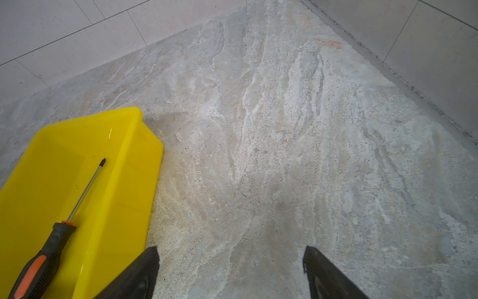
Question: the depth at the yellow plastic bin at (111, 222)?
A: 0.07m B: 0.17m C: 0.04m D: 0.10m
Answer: B

